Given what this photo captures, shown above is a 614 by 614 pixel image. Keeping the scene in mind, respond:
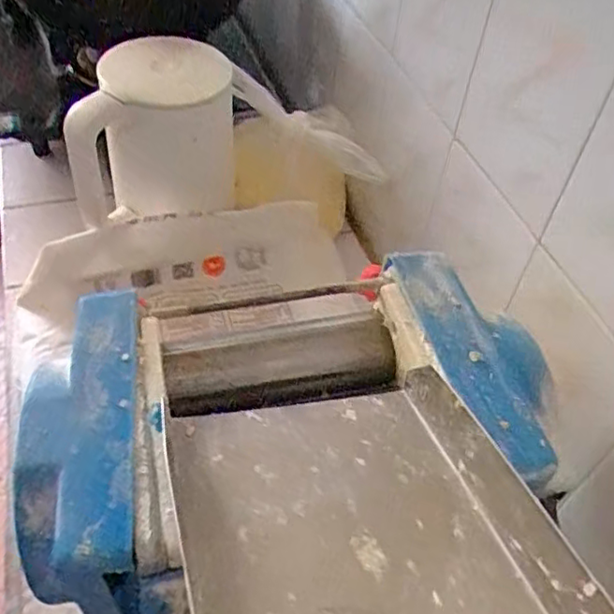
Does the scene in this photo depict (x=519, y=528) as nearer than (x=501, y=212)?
Yes

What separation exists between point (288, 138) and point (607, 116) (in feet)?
1.31

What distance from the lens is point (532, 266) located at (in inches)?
20.11

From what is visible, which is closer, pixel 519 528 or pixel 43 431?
pixel 519 528

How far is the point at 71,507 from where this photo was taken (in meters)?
0.32

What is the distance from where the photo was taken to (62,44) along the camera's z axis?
853mm

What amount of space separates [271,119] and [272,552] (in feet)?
1.81

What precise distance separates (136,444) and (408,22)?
458 mm

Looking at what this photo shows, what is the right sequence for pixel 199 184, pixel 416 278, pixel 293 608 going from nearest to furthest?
pixel 293 608 → pixel 416 278 → pixel 199 184

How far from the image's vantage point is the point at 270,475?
0.35 meters

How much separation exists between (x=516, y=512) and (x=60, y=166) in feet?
2.62

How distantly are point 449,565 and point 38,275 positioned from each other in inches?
22.49

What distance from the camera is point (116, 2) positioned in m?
0.76

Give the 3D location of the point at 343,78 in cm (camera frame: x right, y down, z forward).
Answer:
(4.6, -29.1, 80.4)

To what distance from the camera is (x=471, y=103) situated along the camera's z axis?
21.33 inches

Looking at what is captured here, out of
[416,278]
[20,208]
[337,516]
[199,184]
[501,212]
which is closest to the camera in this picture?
[337,516]

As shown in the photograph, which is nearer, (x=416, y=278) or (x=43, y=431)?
(x=43, y=431)

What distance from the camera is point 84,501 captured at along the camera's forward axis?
0.32m

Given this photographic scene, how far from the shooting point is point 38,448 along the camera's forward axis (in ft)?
1.12

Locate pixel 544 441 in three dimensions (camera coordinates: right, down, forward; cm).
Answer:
(13.7, 7.7, 36.4)

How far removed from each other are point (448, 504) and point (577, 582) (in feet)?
0.26

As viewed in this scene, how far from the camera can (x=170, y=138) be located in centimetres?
63.2

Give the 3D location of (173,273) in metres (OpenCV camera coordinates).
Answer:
(-0.157, -0.039, 0.742)
